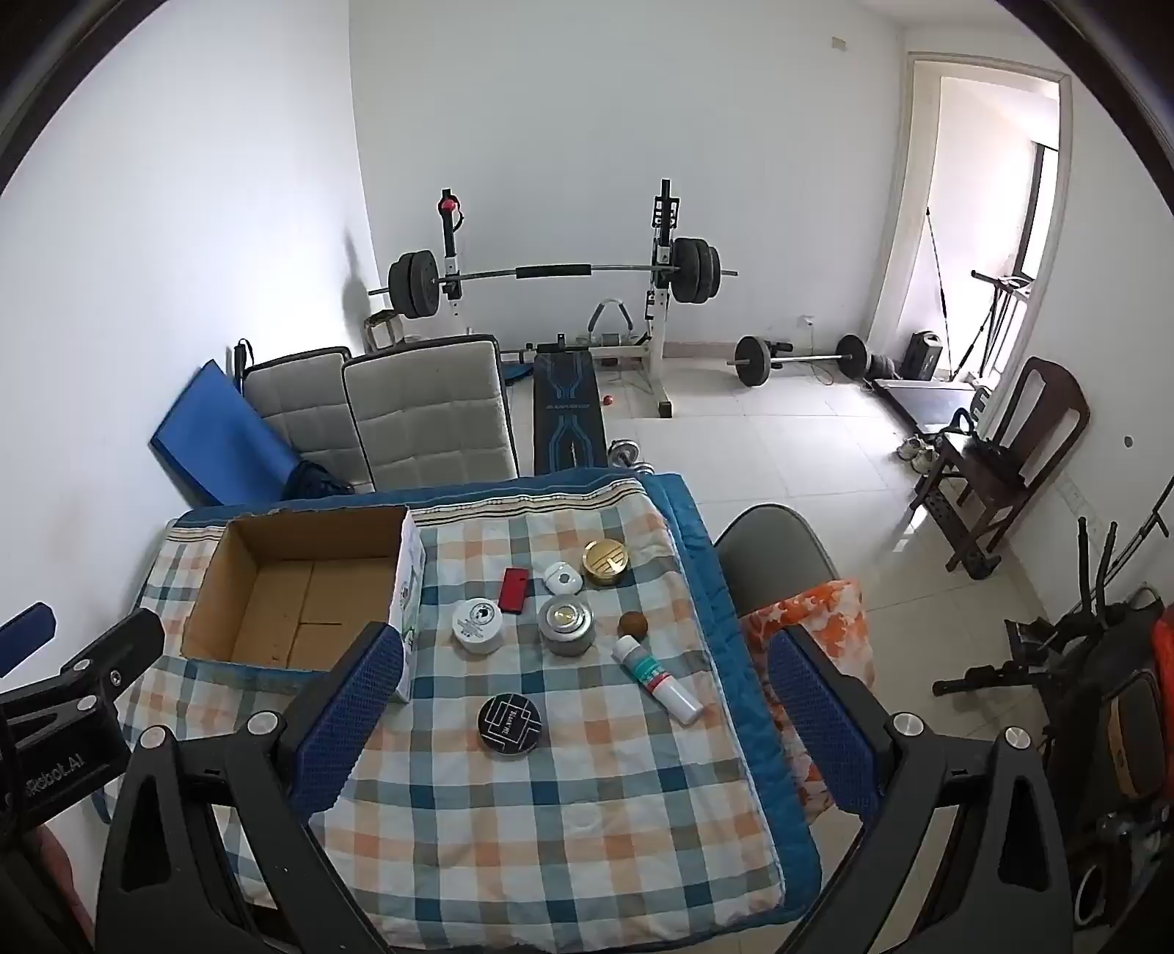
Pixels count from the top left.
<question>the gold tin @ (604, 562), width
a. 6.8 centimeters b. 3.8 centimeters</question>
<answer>a</answer>
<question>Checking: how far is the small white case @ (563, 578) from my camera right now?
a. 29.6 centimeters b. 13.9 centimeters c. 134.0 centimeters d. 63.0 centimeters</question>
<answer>d</answer>
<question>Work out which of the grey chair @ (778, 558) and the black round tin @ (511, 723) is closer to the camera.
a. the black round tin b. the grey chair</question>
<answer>a</answer>
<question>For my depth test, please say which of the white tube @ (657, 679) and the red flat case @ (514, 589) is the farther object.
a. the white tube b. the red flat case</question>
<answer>b</answer>
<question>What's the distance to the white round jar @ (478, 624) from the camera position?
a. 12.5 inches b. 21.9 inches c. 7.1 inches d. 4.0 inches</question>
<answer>b</answer>
